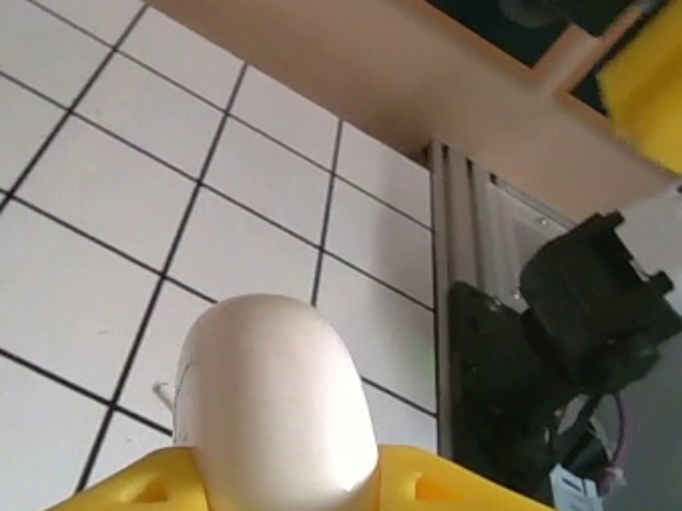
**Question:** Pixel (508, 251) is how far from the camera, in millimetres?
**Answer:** 731 millimetres

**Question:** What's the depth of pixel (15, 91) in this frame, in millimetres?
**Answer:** 497 millimetres

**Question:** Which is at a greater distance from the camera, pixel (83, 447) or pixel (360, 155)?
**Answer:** pixel (360, 155)

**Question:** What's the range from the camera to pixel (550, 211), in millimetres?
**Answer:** 833 millimetres

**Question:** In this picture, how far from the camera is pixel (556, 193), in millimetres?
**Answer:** 836 millimetres

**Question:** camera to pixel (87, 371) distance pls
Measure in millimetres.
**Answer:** 394 millimetres

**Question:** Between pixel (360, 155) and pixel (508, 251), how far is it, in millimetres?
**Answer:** 161 millimetres

